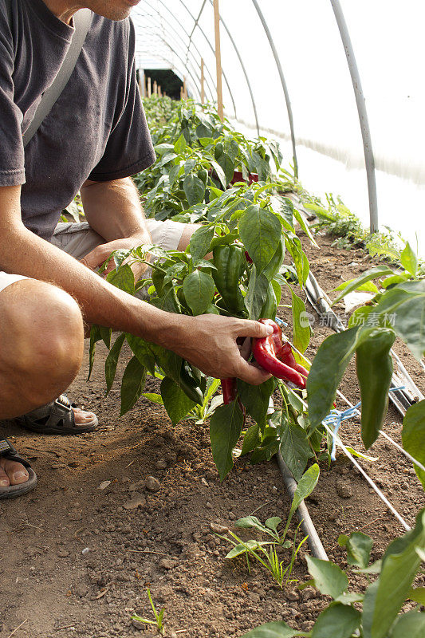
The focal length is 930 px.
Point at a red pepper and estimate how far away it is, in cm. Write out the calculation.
Position in the image: (271, 358)
Opposite edges: (259, 320), (302, 388)
Apparent size = sqrt((302 - 259)**2 + (388 - 320)**2) = 80 px
Actual size ~ 15.5 cm
Depth = focal length * actual size / apparent size = 930 * 15.5 / 80 = 180.2 cm
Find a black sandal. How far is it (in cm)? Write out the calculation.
Position in the image: (56, 419)
Opposite edges: (16, 418), (98, 421)
Apparent size = sqrt((98 - 16)**2 + (421 - 418)**2) = 82 px
Actual size ~ 19.8 cm
Depth = focal length * actual size / apparent size = 930 * 19.8 / 82 = 224.6 cm
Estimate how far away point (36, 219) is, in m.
2.190
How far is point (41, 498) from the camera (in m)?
1.982
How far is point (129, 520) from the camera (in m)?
1.902
